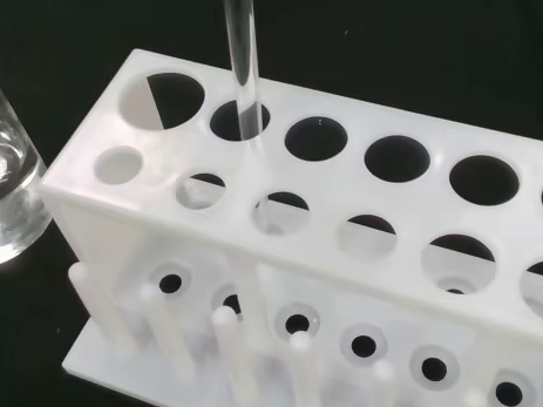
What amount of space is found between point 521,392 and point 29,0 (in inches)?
13.76

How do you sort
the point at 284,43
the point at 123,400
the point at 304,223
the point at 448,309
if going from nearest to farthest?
the point at 448,309 < the point at 304,223 < the point at 123,400 < the point at 284,43

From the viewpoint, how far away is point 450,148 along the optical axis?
0.233 metres

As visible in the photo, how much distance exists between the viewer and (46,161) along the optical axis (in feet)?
1.191

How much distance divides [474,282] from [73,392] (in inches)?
6.63

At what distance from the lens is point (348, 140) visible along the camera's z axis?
0.787 ft

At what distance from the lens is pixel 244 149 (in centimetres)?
24.2

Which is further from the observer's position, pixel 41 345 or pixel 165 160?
pixel 41 345

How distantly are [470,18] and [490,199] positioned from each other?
0.124 metres

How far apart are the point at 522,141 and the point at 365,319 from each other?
0.100 metres

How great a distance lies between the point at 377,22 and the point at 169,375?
0.226m

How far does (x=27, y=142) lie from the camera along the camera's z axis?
0.316 m

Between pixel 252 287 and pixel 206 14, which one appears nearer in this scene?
pixel 252 287

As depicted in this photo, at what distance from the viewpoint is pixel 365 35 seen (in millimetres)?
393

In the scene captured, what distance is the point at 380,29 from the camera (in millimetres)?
395

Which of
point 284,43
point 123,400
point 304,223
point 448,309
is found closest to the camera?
point 448,309

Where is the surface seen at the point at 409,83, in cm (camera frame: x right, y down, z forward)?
(7.2, -6.2, 37.0)

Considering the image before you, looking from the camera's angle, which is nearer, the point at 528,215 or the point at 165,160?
the point at 528,215

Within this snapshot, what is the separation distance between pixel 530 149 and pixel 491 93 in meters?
0.140

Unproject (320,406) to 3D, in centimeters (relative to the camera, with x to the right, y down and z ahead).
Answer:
(1.8, 7.3, 25.9)

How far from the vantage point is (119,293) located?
303 mm

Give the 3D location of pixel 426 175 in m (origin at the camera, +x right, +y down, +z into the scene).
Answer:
(0.050, -0.009, 0.228)

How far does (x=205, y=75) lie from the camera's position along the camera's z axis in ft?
0.868
